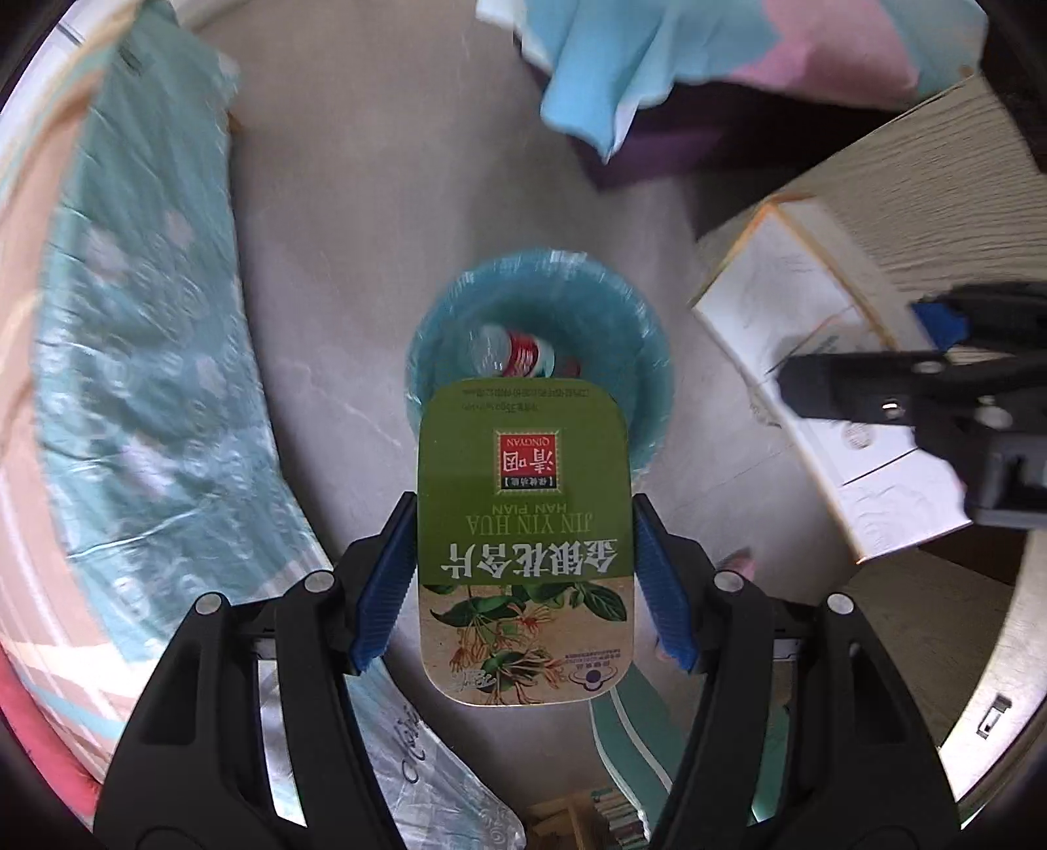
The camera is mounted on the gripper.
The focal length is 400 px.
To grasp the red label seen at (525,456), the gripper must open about 15 mm.
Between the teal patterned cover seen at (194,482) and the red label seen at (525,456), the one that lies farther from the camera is the teal patterned cover.
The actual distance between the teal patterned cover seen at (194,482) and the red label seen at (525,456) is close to 374 mm.
